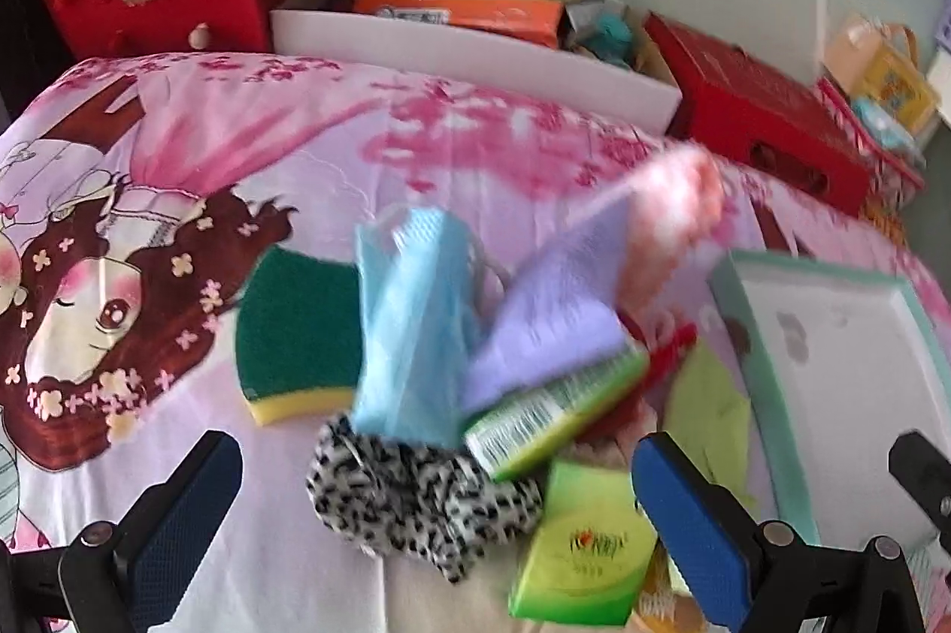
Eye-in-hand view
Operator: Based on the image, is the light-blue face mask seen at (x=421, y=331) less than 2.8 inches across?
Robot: Yes
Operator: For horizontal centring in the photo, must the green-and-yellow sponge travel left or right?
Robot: Right
